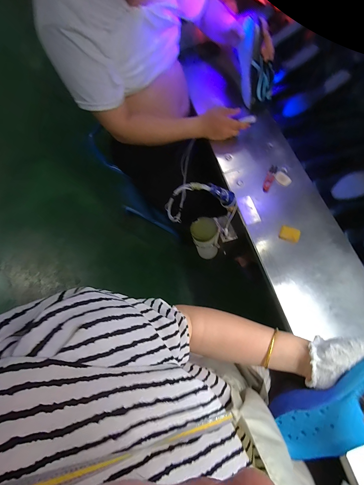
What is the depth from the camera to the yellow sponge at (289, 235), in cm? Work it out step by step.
Edge pixels: (279, 231), (300, 237)
Real size across the view ≈ 5.6 cm
Apparent size = √((300 - 279)² + (237 - 231)²) = 22 px
Focal length ≈ 240 px
Distance = focal length · real size / apparent size = 240 · 5.6 / 22 = 61.1 cm
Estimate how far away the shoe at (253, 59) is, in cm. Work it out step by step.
Edge pixels: (250, 14), (260, 108)
Real size across the view ≈ 28.8 cm
Apparent size = √((260 - 250)² + (108 - 14)²) = 95 px
Distance = focal length · real size / apparent size = 240 · 28.8 / 95 = 72.8 cm
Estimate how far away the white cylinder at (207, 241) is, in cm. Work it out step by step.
Edge pixels: (205, 217), (205, 259)
Real size across the view ≈ 13.0 cm
Apparent size = 259 - 217 = 42 px
Distance = focal length · real size / apparent size = 240 · 13.0 / 42 = 74.3 cm
